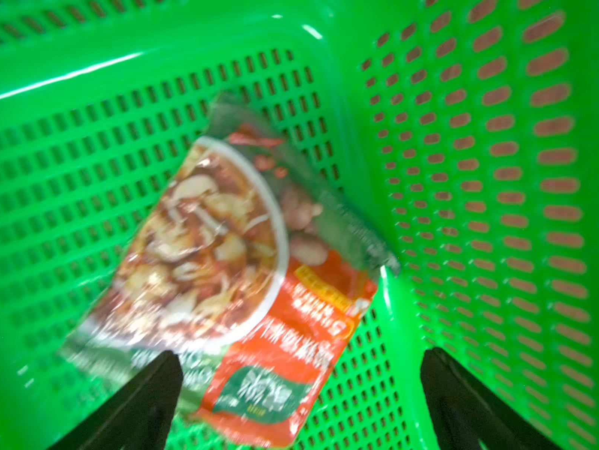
Distance of the point at (537, 434) relative to the point at (140, 166) in centimeters?

approx. 17.3 centimetres

whats closer to the camera the point at (537, 434) or the point at (182, 275)

the point at (537, 434)

Straight-line distance, the point at (354, 132) to the point at (419, 306) in centimeters?

approx. 10.5 centimetres

If I drew a straight line from the point at (75, 44) to the point at (182, 275), how long would it be in centimeters?

approx. 10.7 centimetres

Okay, the point at (419, 306) versus the point at (140, 166): which one's closer to the camera?

the point at (140, 166)

Let me know the depth of the point at (75, 44). I need it in centimeters.

approx. 11.3 centimetres

